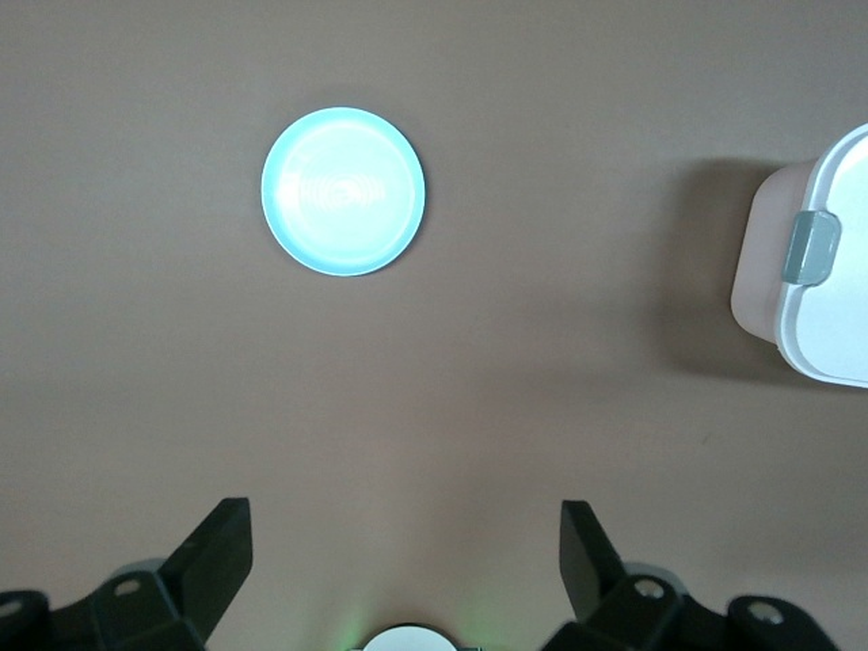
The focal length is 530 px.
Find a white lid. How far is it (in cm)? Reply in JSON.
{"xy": [821, 328], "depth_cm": 47.7}
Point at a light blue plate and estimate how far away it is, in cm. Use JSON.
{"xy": [342, 175], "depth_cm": 59.5}
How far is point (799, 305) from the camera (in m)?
0.474
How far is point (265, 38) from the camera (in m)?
0.576
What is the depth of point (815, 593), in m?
0.703
